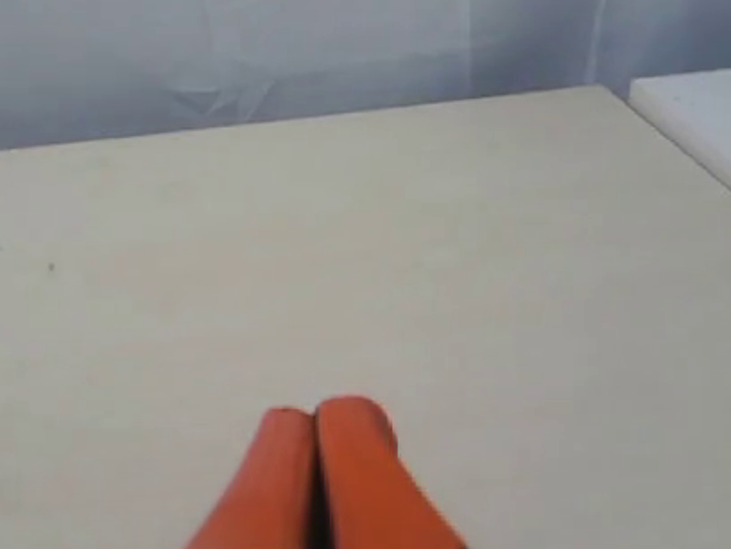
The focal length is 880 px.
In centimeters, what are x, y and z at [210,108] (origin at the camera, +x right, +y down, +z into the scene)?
(-13.6, -14.5, 76.3)

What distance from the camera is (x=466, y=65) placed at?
786mm

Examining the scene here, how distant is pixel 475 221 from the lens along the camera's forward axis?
58.8 cm

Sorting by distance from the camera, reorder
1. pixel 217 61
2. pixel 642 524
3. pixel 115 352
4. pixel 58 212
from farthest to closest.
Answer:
1. pixel 217 61
2. pixel 58 212
3. pixel 115 352
4. pixel 642 524

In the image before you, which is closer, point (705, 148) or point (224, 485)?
point (224, 485)

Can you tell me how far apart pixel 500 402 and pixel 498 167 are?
0.828 feet

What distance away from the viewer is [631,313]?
19.96 inches

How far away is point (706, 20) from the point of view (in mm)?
815

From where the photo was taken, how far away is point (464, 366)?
1.535 feet

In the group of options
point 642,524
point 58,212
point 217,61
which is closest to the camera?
point 642,524

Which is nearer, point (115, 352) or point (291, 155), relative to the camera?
point (115, 352)

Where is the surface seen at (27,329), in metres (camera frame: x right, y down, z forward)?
(-0.190, 0.031, 0.491)

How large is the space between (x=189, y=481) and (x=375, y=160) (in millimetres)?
328

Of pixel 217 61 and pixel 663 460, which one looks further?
pixel 217 61

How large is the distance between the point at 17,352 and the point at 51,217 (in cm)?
14.5

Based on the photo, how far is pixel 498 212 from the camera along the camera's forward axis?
599 millimetres

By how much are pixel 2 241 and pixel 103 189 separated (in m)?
0.09

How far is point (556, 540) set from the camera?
377 mm

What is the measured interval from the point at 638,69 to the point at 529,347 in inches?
17.58

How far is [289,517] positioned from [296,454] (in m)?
0.01

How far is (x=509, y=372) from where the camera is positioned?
46.4 centimetres

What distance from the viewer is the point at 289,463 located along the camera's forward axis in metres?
0.10

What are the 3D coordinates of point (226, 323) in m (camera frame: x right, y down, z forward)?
(-0.079, 0.028, 0.497)
